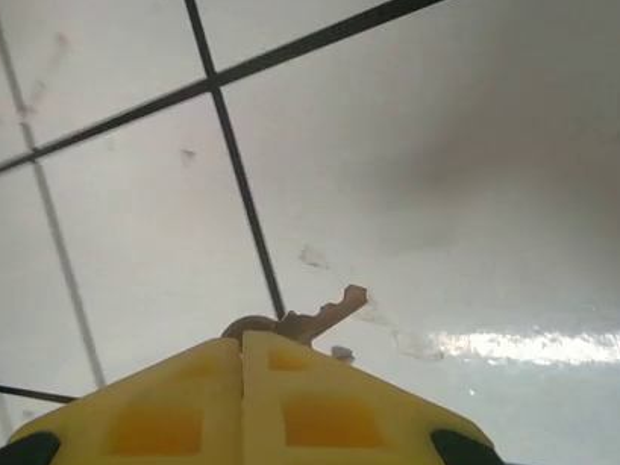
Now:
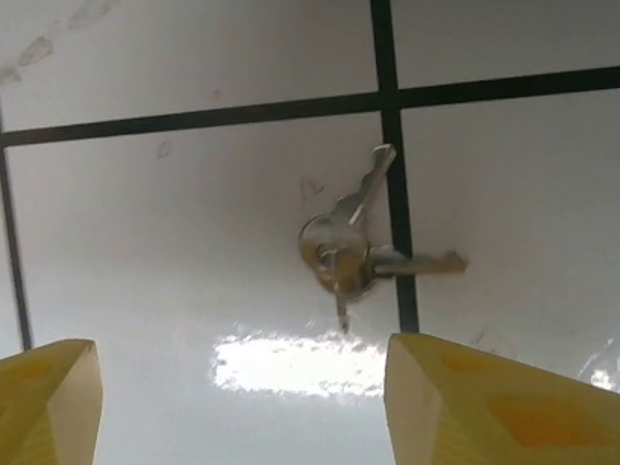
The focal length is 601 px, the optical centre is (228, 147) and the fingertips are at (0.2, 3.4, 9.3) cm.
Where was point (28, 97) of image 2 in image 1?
[42, 121]
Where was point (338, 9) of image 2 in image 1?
[173, 23]
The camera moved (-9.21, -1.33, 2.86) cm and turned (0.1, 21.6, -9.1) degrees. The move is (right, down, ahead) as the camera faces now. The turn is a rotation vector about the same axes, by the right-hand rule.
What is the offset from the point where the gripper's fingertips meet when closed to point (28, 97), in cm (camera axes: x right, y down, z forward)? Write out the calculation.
In image 1: (42, 121)
Lens distortion: small
Corrected for the turn = (42, 121) rotated by (-0.1, -21.6, 9.1) degrees = (-245, 60)
Parallax in x = -245 - 28 = -273 px
Pixels from centre = -245 - 228 = -473 px
Depth = (focal length · move right - pixels from centre · move ahead) / parallax = (601 · (-9.21) - (-473) · 2.86) / (-273) = (-5535.21 - (-1352.78)) / (-273) = -4182.43 / (-273) = 15.3 cm
Right of the camera = (x - centre x) · depth / focal length = (28 - 228) · 15.3 / 601 = -5.1 cm
Down from the camera = (y - centre y) · depth / focal length = (97 - 147) · 15.3 / 601 = -1.3 cm
From the fingertips = (right, down, depth) - fingertips = (-5.1, -1.3, 15.3) - (0.2, 3.4, 9.3) = (-5.3, -4.7, 6.0) cm
Would closing now pinch that exact spot? no
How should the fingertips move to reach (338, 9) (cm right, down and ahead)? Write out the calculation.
In image 1: (173, 23)
Lens distortion: small
Corrected for the turn = (173, 23) rotated by (-0.1, -21.6, 9.1) degrees = (-51, -17)
Parallax in x = -51 - 338 = -389 px
Pixels from centre = -51 - 228 = -279 px
Depth = (focal length · move right - pixels from centre · move ahead) / parallax = (601 · (-9.21) - (-279) · 2.86) / (-389) = (-5535.21 - (-797.94)) / (-389) = -4737.27 / (-389) = 12.2 cm
Right of the camera = (x - centre x) · depth / focal length = (338 - 228) · 12.2 / 601 = 2.2 cm
Down from the camera = (y - centre y) · depth / focal length = (9 - 147) · 12.2 / 601 = -2.8 cm
From the fingertips = (right, down, depth) - fingertips = (2.2, -2.8, 12.2) - (0.2, 3.4, 9.3) = (2.0, -6.2, 2.9) cm
Would closing now pinch that exact spot? no
